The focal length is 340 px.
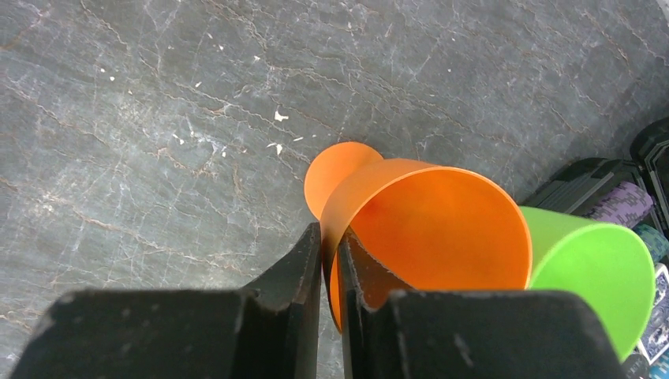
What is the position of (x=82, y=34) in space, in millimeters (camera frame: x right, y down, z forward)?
(-167, -104, 225)

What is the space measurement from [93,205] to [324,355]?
0.748ft

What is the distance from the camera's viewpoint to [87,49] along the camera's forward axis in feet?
0.747

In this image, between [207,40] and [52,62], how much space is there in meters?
0.101

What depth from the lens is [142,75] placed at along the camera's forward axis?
0.238 m

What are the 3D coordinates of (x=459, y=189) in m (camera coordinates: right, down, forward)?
(0.059, -0.001, 0.159)

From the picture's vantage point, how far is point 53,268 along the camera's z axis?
0.244 m

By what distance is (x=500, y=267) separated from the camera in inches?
5.70

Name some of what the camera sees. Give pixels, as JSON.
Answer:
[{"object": "green glass", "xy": [599, 276]}]

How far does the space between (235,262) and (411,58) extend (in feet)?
0.736

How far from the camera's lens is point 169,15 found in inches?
9.31

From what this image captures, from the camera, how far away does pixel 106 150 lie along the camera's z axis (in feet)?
0.789

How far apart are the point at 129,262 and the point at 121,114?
10.9cm

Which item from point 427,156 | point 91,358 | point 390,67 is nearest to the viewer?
point 91,358

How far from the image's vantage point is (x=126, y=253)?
0.255m

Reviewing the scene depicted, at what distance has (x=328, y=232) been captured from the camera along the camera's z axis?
140mm

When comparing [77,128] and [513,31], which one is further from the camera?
[513,31]

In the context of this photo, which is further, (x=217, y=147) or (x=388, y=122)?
(x=388, y=122)
